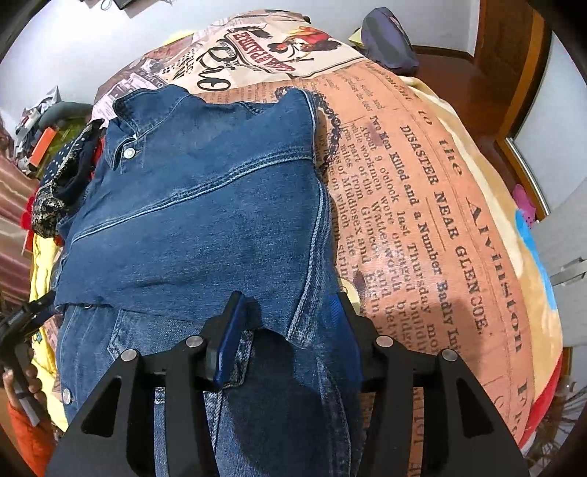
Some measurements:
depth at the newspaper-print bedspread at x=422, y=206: 14.4 centimetres
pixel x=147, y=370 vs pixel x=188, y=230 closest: Pixel x=147, y=370
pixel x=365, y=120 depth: 18.7 centimetres
